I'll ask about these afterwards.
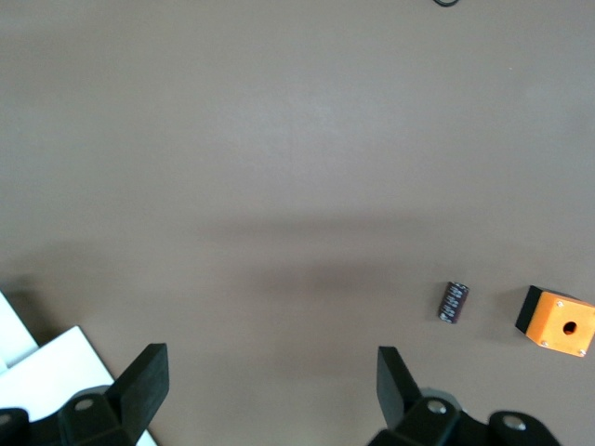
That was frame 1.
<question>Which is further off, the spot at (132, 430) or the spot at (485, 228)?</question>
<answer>spot at (485, 228)</answer>
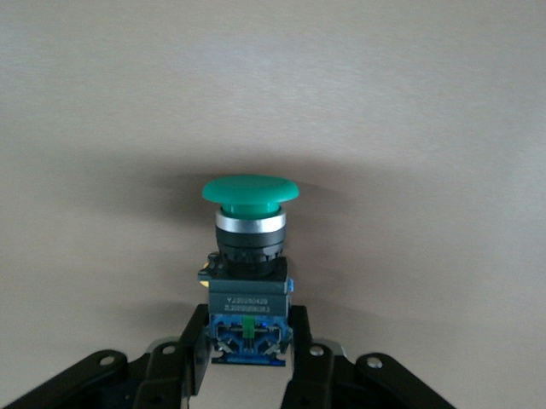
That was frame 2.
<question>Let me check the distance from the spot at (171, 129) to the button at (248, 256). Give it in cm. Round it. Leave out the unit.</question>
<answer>7</answer>
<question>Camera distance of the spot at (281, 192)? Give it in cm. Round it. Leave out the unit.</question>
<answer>13</answer>
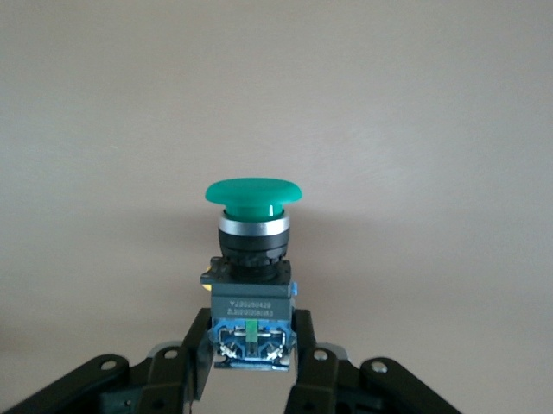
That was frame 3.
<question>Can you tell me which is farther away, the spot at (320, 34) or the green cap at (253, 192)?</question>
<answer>spot at (320, 34)</answer>
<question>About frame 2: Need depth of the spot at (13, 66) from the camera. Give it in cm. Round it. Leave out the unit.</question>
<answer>15</answer>
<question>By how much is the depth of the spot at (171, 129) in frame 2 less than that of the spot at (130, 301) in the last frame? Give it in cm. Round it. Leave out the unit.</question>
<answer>17</answer>
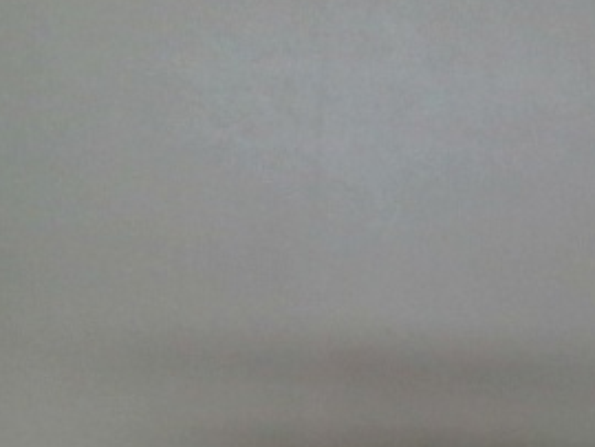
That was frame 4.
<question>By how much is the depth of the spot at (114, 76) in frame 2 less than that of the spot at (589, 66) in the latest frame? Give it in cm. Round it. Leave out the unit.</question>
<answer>42</answer>
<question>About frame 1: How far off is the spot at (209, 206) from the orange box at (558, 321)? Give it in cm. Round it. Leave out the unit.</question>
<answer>56</answer>
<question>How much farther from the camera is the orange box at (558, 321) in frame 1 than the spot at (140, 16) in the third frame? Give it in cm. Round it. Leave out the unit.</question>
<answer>22</answer>
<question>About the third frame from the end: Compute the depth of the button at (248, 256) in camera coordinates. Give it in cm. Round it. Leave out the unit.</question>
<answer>13</answer>
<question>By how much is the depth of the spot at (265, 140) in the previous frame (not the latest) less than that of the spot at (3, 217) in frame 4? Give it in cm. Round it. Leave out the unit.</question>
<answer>31</answer>
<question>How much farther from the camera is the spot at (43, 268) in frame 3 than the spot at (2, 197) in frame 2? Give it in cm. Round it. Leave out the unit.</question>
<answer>17</answer>
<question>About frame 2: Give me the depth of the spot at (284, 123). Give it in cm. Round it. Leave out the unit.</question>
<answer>15</answer>
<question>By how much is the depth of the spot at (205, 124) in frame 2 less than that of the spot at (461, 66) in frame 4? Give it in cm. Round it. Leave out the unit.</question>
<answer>43</answer>
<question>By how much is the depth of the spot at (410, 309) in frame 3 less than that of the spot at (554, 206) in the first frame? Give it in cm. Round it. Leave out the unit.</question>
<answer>26</answer>
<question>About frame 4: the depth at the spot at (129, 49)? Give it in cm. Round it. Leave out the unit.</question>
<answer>60</answer>
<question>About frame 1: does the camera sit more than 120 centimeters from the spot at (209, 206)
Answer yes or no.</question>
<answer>No</answer>
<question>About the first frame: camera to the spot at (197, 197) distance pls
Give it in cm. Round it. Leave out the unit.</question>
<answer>58</answer>
